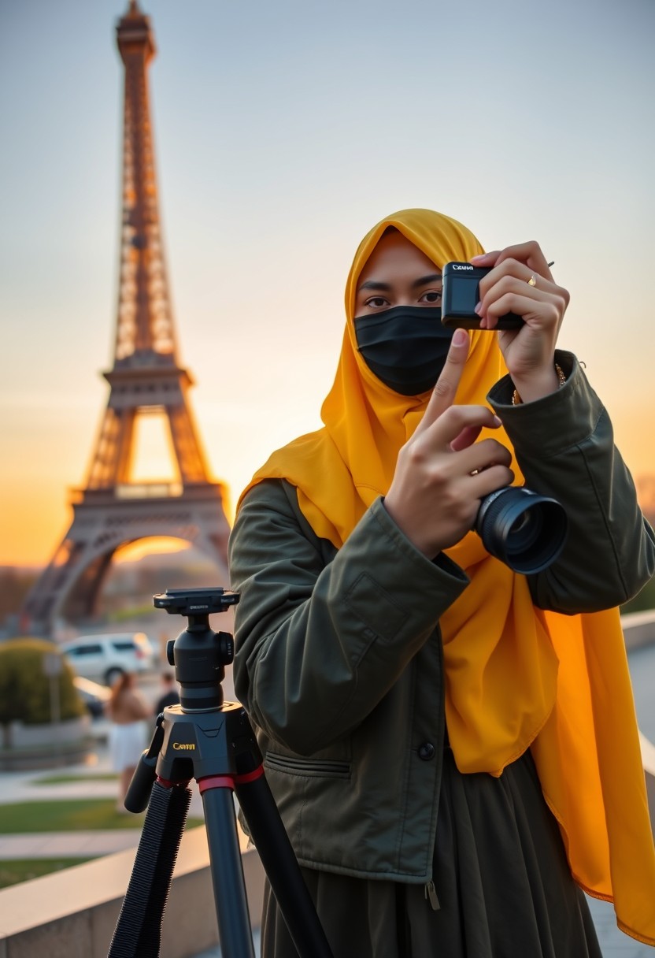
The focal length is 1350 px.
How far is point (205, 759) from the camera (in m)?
1.056
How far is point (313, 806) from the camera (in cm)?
108.1
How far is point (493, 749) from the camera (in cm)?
106.0
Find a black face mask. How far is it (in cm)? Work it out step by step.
Location: (404, 346)
Opposite edges: (354, 320), (442, 367)
Apparent size = √((442 − 354)² + (367 − 320)²) = 100 px
Real size ≈ 8.8 cm
Depth = focal length × real size / apparent size = 1350 × 8.8 / 100 = 118.8 cm
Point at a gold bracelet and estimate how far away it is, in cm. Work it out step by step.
Location: (560, 380)
Opposite edges: (512, 402), (563, 373)
Apparent size = √((563 − 512)² + (402 − 373)²) = 59 px
Real size ≈ 4.6 cm
Depth = focal length × real size / apparent size = 1350 × 4.6 / 59 = 105.3 cm
